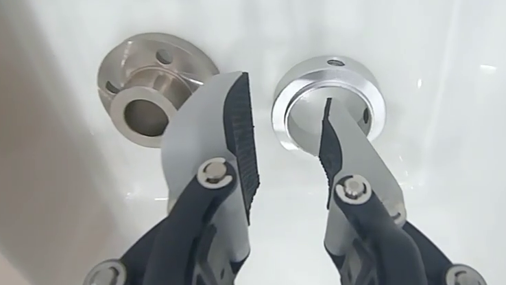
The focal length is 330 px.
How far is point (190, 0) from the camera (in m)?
0.129
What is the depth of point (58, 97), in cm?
14.8
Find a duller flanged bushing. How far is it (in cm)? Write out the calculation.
Pixel: (149, 87)
Endpoints: (114, 124), (182, 38)
Apparent size = √((182 − 114)² + (124 − 38)²) = 110 px
True size ≈ 4.5 cm
Depth = focal length × true size / apparent size = 330 × 4.5 / 110 = 13.5 cm
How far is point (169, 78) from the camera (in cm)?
13.3
